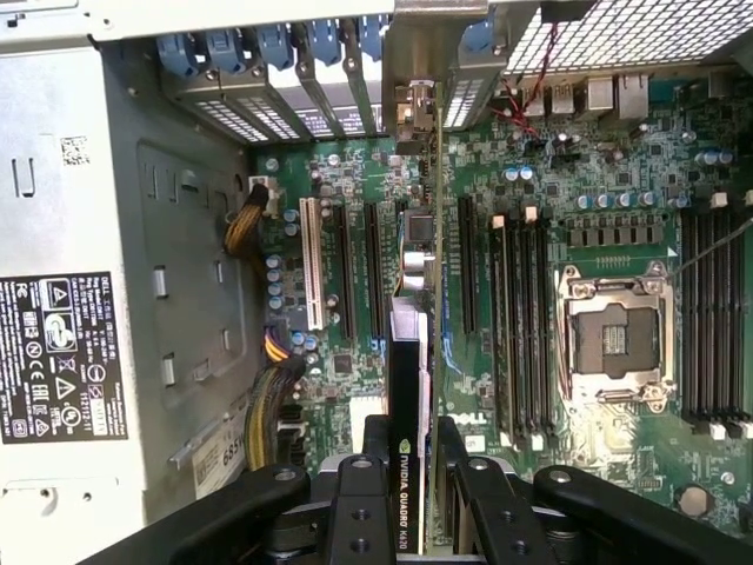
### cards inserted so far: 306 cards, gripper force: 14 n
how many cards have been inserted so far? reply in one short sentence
306 cards have been inserted so far.

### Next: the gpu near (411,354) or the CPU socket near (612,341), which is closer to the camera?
Comparing the gpu near (411,354) with the CPU socket near (612,341), the nearer to the camera is the gpu.

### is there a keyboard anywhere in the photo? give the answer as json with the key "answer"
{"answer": "no"}

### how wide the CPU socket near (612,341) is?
The CPU socket near (612,341) measures 7.4 cm across.

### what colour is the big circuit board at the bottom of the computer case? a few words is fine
mostly green

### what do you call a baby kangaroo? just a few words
a joey

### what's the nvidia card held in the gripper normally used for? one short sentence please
it's used to process graphics and send images to a display.

